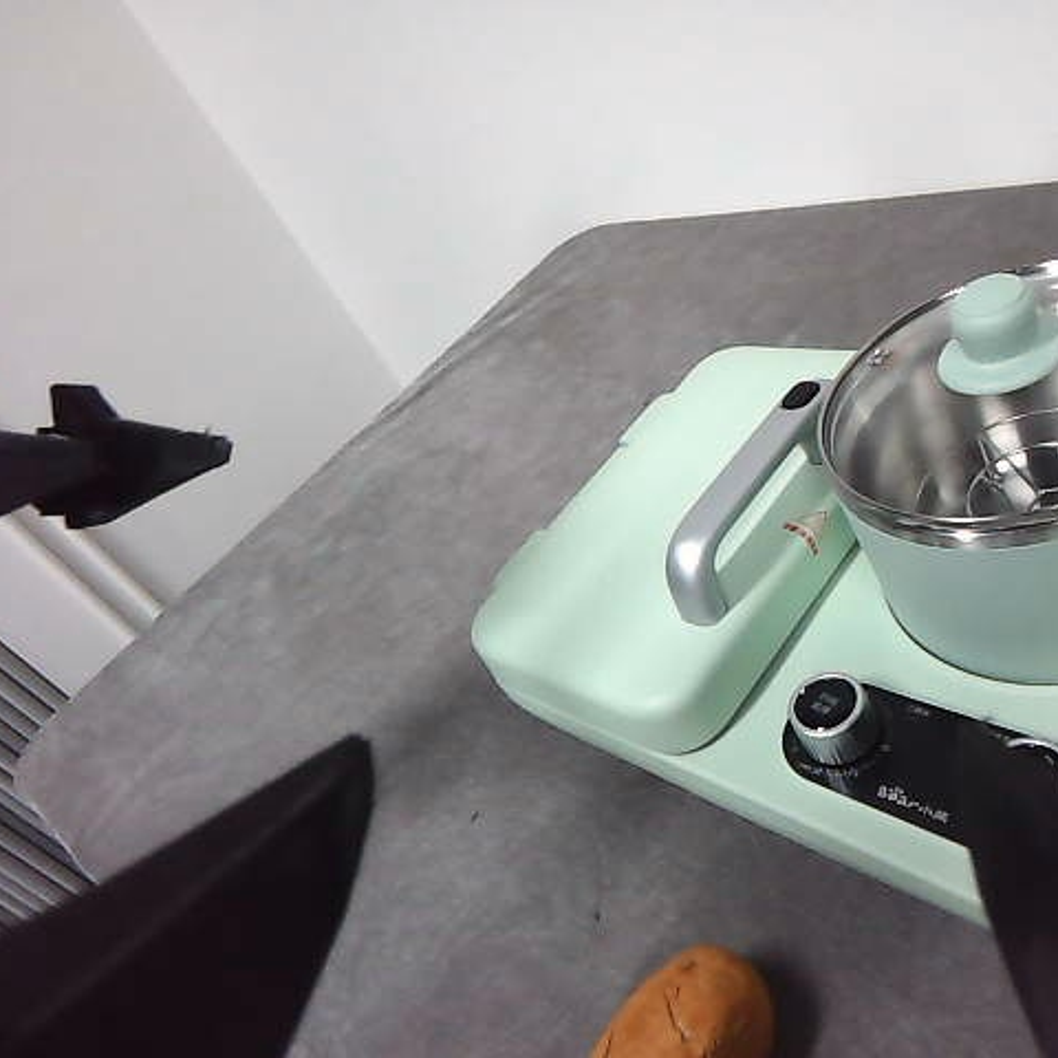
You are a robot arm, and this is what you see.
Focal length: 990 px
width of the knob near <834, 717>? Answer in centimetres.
3.2
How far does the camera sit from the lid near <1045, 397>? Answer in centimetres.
38.0
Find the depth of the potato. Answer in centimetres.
37.1
